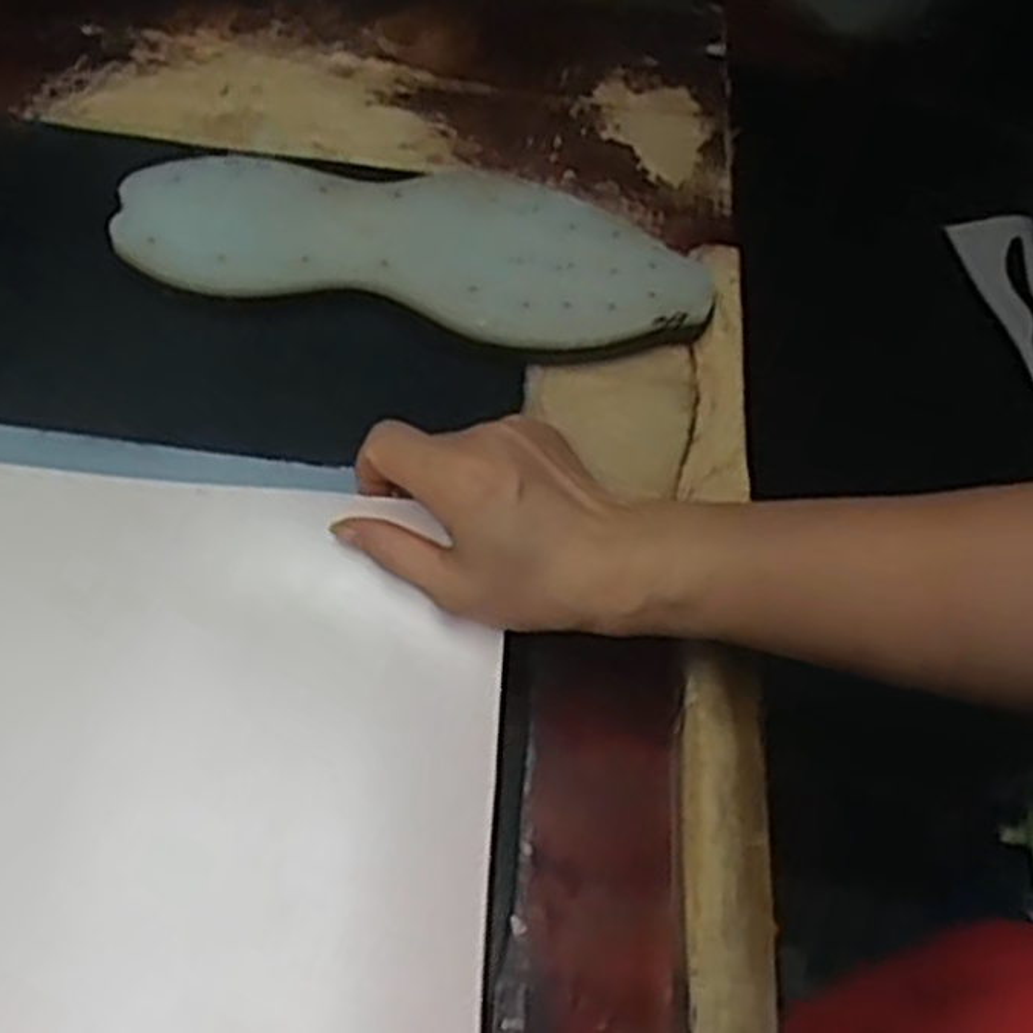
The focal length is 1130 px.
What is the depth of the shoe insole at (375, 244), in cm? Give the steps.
Opposite edges: (117, 193), (714, 298)
Real size ≈ 30.4 cm
Size in pixels = √((714 − 117)² + (298 − 193)²) = 606 px
Distance = focal length × real size ÷ size in pixels = 1130 × 30.4 ÷ 606 = 56.7 cm
